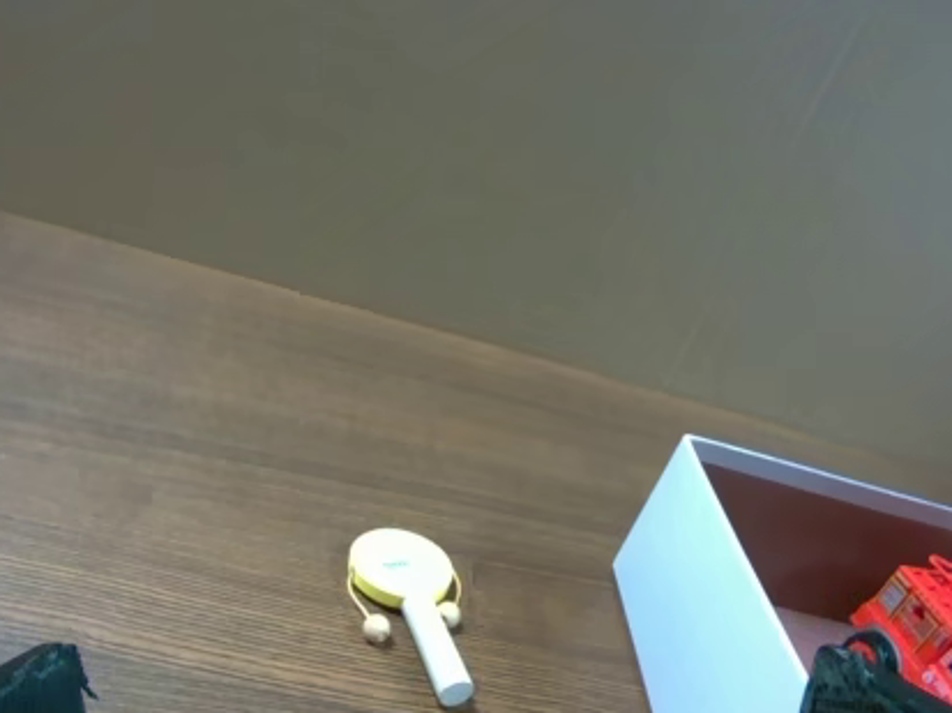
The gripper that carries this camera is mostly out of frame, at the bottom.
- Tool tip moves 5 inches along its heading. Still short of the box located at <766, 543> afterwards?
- yes
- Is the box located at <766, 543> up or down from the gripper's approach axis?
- down
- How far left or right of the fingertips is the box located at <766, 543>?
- 168 millimeters right
